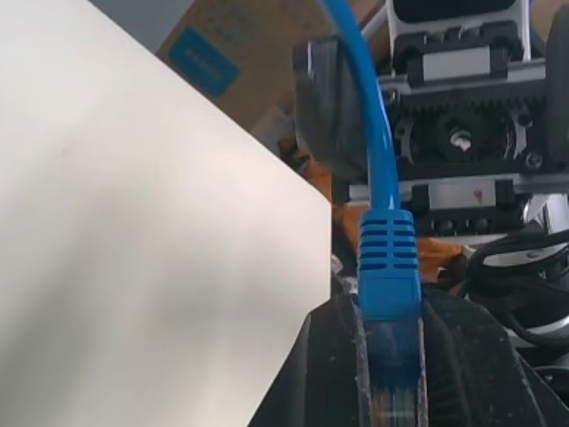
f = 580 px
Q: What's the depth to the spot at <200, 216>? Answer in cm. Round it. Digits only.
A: 43
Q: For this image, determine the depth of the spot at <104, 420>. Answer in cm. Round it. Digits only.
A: 25
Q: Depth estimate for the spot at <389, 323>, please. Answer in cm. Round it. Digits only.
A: 9
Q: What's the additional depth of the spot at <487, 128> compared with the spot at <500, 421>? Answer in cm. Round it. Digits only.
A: 10
